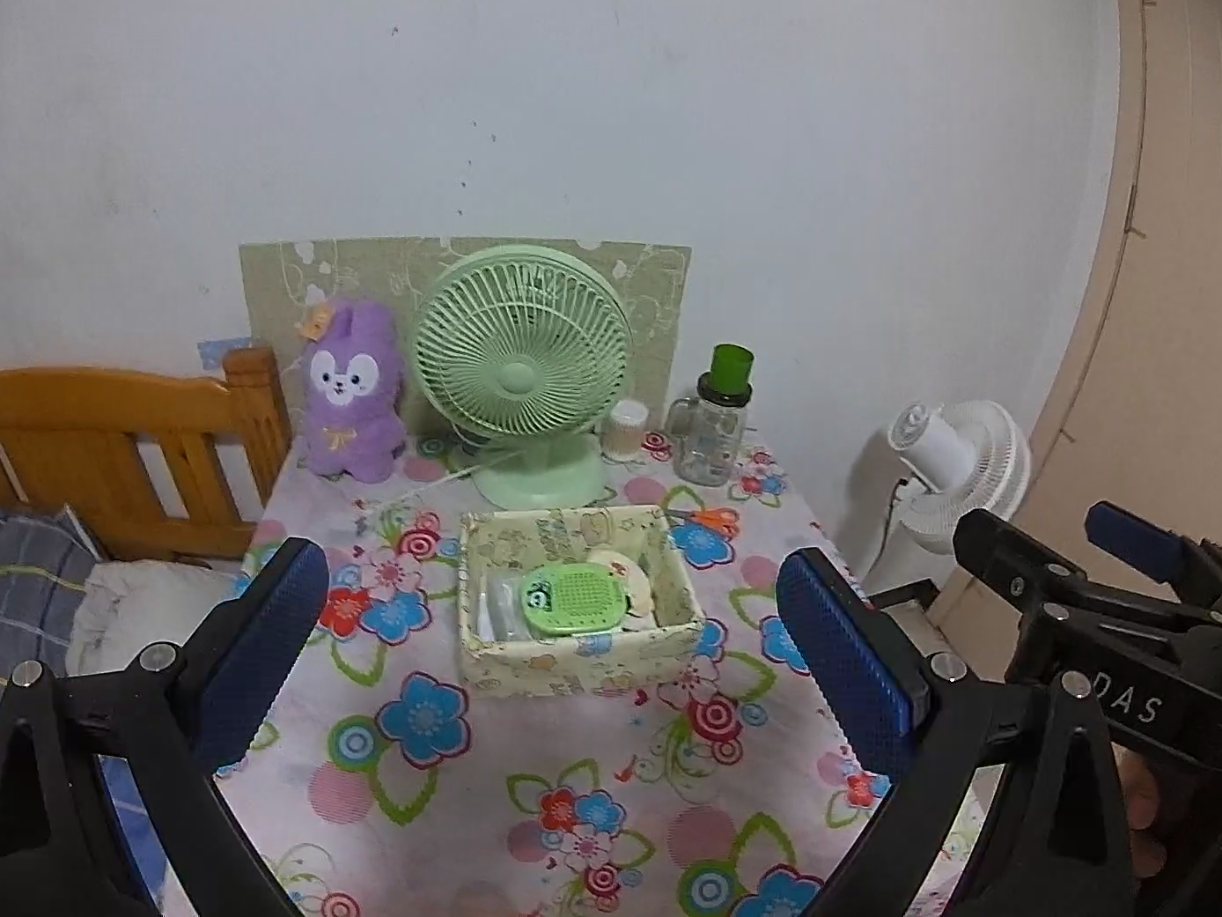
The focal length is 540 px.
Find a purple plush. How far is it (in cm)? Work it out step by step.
Location: (354, 370)
Opposite edges: (352, 301), (355, 477)
Span in pixels = √((355 − 352)² + (477 − 301)²) = 176 px
Actual span ≈ 22.4 cm
Distance from the camera = focal length × actual span ÷ span in pixels = 540 × 22.4 ÷ 176 = 68.7 cm
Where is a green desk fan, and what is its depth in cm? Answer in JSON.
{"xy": [520, 338], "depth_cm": 48.3}
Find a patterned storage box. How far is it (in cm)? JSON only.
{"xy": [618, 660], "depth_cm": 39.8}
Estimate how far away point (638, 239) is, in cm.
67.7
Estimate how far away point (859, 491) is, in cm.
98.9
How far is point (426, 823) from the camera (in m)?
0.312
